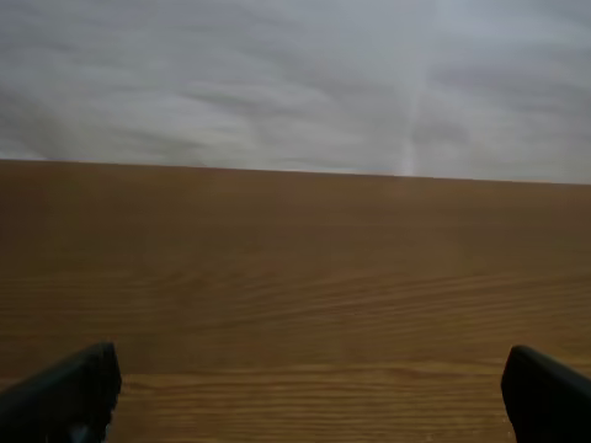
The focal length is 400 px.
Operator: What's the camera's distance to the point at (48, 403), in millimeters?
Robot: About 76 mm from the camera.
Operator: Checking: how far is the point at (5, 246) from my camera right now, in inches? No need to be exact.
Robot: 16 in, roughly.
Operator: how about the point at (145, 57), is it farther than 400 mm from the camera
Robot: yep
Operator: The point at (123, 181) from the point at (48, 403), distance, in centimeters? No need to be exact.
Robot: I get 53 cm.
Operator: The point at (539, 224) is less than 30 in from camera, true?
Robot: yep
